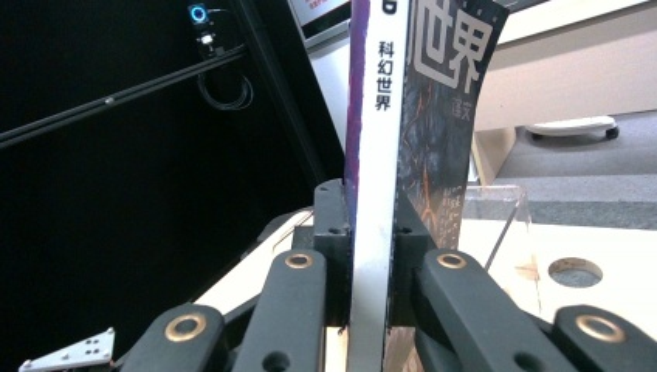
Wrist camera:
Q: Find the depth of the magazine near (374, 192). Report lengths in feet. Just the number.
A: 0.2
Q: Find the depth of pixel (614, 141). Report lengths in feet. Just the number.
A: 5.5
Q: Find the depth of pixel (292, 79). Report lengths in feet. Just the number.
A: 5.7
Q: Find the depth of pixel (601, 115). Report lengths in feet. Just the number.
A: 4.2
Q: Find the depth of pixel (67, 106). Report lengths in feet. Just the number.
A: 3.7
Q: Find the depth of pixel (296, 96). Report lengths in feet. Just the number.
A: 5.8
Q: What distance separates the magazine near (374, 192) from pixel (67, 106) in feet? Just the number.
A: 4.6
